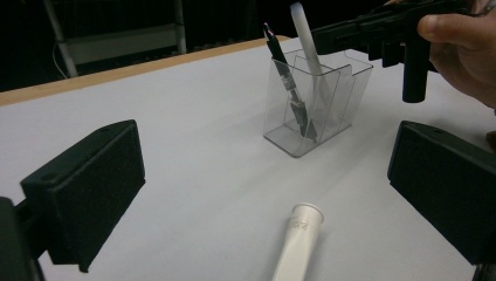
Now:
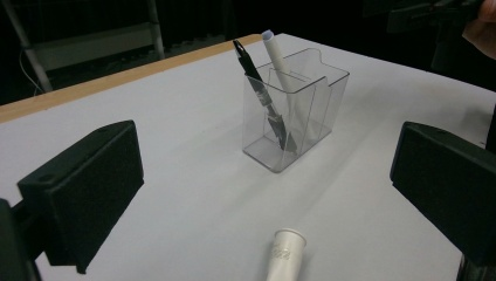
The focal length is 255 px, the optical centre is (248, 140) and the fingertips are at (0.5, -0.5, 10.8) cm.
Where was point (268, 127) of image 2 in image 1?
[289, 115]
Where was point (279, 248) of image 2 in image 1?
[297, 220]
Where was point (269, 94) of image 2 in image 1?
[294, 79]
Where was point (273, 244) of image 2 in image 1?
[290, 217]
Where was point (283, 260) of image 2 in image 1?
[301, 230]
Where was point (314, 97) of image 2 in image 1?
[337, 85]
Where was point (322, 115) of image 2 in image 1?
[344, 105]
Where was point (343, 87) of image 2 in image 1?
[366, 80]
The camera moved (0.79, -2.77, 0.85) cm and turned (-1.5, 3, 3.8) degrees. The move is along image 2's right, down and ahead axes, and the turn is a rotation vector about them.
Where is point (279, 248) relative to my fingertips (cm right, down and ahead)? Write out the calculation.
Match in image 1: (297, 220)
Lens distortion: small
Corrected for the turn = (297, 220) rotated by (1.5, -3, -3.8) degrees = (288, 209)
Disparity in y = 209 − 248 = -39 px
Pixels from centre = 209 − 140 = 69 px
Depth = (focal length × move down − pixels from centre × move ahead) ÷ disparity = (255 × (-2.77) − 69 × 0.85) ÷ (-39) = (-706.35 − 58.65) ÷ (-39) = -765 ÷ (-39) = 19.6 cm
Right of the camera = (x − centre x) × depth ÷ focal length = (279 − 248) × 19.6 ÷ 255 = 2.4 cm
Down from the camera = (y − centre y) × depth ÷ focal length = (248 − 140) × 19.6 ÷ 255 = 8.3 cm
Offset = (right, down, depth) − fingertips = (2.4, 8.3, 19.6) − (0.5, -0.5, 10.8) = (1.9, 8.8, 8.8) cm
Between the fingers? no
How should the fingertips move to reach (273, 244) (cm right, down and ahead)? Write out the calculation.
Match in image 1: (290, 217)
Lens distortion: small
Corrected for the turn = (290, 217) rotated by (1.5, -3, -3.8) degrees = (281, 207)
Disparity in y = 207 − 244 = -37 px
Pixels from centre = 207 − 140 = 67 px
Depth = (focal length × move down − pixels from centre × move ahead) ÷ disparity = (255 × (-2.77) − 67 × 0.85) ÷ (-37) = (-706.35 − 56.95) ÷ (-37) = -763.3 ÷ (-37) = 20.6 cm
Right of the camera = (x − centre x) × depth ÷ focal length = (273 − 248) × 20.6 ÷ 255 = 2.0 cm
Down from the camera = (y − centre y) × depth ÷ focal length = (244 − 140) × 20.6 ÷ 255 = 8.4 cm
Offset = (right, down, depth) − fingertips = (2.0, 8.4, 20.6) − (0.5, -0.5, 10.8) = (1.5, 8.9, 9.8) cm
Between the fingers? no
